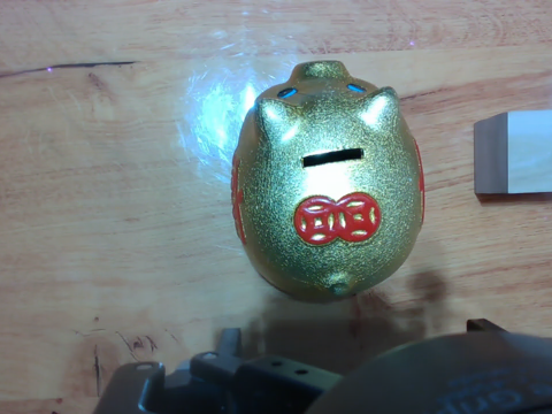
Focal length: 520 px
**Estimate depth: the cube seen at (535, 152). Report lengths in inches. Answer in a sentence.**
I'd estimate 14.6 inches.

**is the piggy bank seen at (328, 197) nearer to camera compared to the spot at (9, 101)
(yes/no)**
Yes.

**Give me the depth of the spot at (90, 296). Report lengths in inches. Answer in a sentence.**
It's about 16.9 inches away.

**Give the depth of the spot at (94, 292) relative to the camera. Report lengths in inches. Tell me briefly.**
Approximately 16.9 inches.

**For this image, determine the depth of the spot at (498, 276). Report lengths in inches. Tell me briefly.**
17.0 inches.

**Do you think the spot at (477, 262) or the spot at (301, 238) is closer to the camera? Answer in a sentence.**
The spot at (301, 238) is closer.

**I'm checking: the spot at (313, 130) further than 9 inches from the camera? (yes/no)**
Yes.

**how far the piggy bank seen at (328, 197) from the cube seen at (535, 152)
Report lengths in inches. Tell me briefly.**
Close to 6.6 inches.

